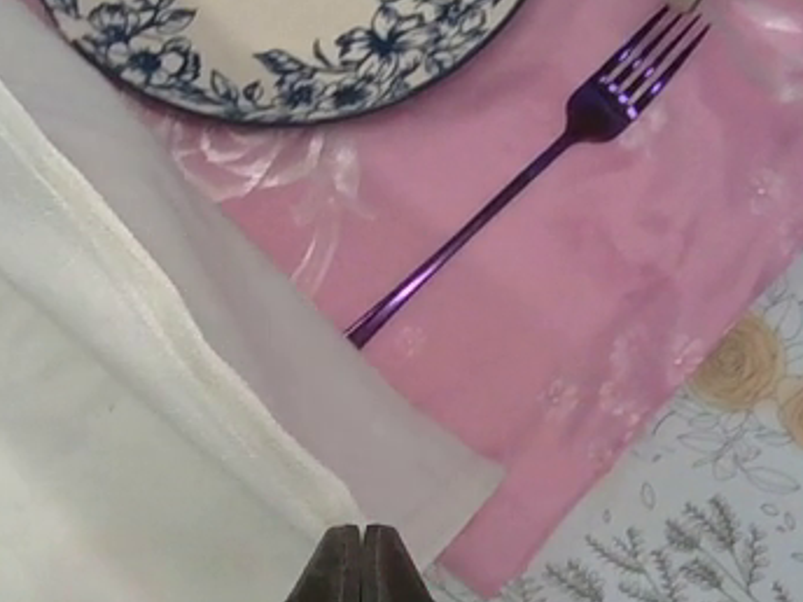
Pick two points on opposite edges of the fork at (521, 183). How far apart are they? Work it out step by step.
Physical span ~ 17.9 cm
Endpoints: (353, 343), (699, 17)
Span in pixels = sqrt((699 - 353)**2 + (343 - 17)**2) = 475 px
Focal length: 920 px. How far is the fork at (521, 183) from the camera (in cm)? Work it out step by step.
Distance = focal length * physical span / span in pixels = 920 * 17.9 / 475 = 34.7 cm
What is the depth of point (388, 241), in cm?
35.4
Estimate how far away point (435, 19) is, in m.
0.35
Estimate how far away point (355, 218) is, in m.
0.35
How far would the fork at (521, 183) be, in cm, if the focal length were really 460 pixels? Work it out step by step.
Distance = focal length * physical span / span in pixels = 460 * 17.9 / 475 = 17.3 cm
